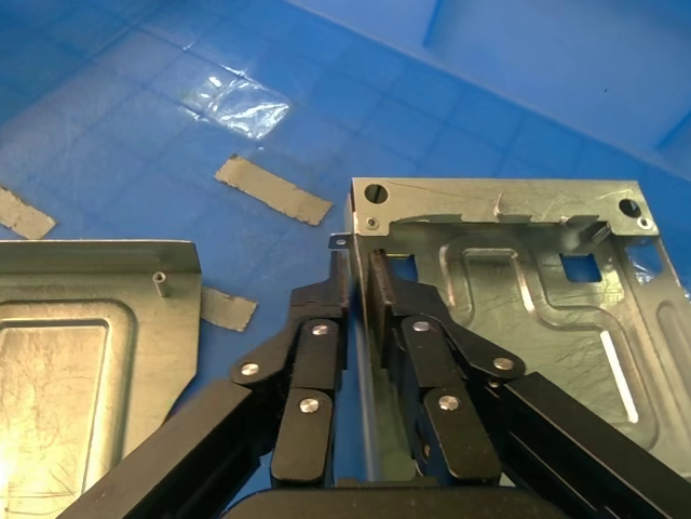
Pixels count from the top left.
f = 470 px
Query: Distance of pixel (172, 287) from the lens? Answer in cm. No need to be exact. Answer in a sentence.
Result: Along the camera's viewing axis, pixel (172, 287) is 20 cm out.
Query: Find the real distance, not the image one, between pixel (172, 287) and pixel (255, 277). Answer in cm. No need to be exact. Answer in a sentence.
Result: Measured in 3D, the distance from pixel (172, 287) to pixel (255, 277) is 4 cm.
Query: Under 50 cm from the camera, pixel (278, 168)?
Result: Yep
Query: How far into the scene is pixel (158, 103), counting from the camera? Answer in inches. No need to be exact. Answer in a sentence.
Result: The estimated depth of pixel (158, 103) from the camera is 10 in.
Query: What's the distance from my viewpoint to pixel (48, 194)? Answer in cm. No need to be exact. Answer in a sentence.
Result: From the lens, pixel (48, 194) is about 22 cm away.
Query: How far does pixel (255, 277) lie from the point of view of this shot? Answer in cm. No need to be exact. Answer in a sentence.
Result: The distance from the camera to pixel (255, 277) is 22 cm.
